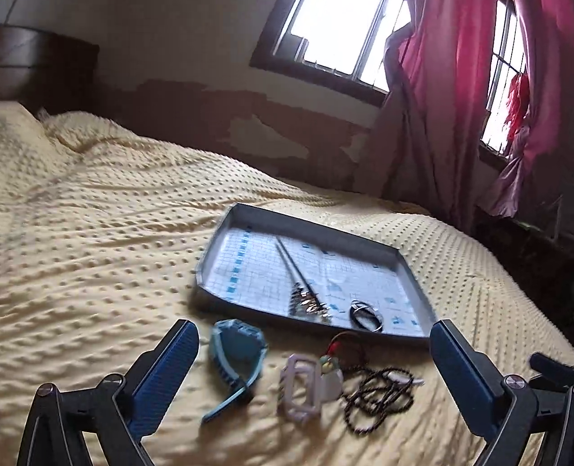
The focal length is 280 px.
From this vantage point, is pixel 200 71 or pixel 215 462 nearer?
pixel 215 462

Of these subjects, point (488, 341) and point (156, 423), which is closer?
point (156, 423)

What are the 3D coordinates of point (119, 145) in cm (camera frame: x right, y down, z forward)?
(-43.9, -22.8, 59.8)

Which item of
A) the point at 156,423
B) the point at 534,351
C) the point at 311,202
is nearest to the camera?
the point at 156,423

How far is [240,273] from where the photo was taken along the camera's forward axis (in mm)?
385

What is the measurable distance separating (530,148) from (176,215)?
1865 millimetres

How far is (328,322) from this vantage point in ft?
1.15

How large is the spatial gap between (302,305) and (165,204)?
0.30 meters

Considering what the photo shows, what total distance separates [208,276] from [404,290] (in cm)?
34.6

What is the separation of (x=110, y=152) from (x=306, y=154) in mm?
866

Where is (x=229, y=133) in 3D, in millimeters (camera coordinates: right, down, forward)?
(-267, -455, 1194)

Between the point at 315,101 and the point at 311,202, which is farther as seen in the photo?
the point at 315,101

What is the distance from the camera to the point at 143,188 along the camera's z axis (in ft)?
1.56

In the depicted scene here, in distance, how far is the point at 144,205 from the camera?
436mm

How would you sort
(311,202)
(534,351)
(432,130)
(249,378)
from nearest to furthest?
(249,378) → (534,351) → (311,202) → (432,130)

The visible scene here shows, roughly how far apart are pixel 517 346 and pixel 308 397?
0.41 m

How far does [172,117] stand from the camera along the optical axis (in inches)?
45.75

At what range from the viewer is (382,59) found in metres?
1.07

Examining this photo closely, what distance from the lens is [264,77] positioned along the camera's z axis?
43.44 inches

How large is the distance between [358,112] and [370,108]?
0.06 meters

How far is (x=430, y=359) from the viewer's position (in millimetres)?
321

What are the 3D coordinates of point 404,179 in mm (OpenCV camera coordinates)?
(544, -256, 1200)

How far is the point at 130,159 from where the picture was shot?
0.56 meters
